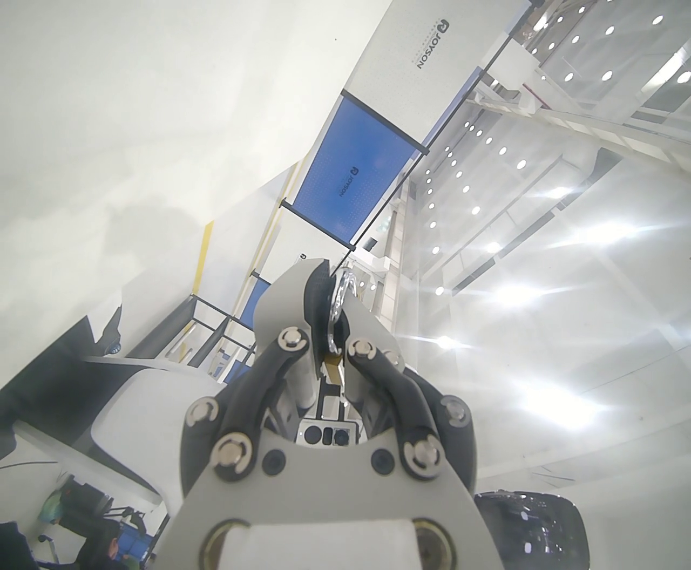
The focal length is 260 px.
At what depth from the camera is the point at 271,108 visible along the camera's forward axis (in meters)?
0.277

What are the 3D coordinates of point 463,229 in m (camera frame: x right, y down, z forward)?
(3.740, -1.613, 7.428)

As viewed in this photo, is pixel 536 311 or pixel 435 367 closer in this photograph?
pixel 536 311

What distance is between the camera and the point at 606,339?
12.248ft

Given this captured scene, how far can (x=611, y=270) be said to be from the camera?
13.103 ft

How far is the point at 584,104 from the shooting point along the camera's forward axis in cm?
512.3

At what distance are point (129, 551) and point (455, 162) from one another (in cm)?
1180.7

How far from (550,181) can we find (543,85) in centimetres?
224.2

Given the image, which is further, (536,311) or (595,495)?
(536,311)

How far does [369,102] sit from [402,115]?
1.168 feet

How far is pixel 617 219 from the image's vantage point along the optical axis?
164.60 inches

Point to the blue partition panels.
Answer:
(356, 178)

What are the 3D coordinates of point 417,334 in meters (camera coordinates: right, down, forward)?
(2.345, 1.423, 7.384)

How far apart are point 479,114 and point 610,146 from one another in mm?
3842

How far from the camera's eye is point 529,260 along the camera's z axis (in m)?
5.410

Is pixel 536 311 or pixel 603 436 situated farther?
pixel 536 311

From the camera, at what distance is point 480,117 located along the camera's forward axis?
7510 millimetres

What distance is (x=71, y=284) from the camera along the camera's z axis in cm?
16.2
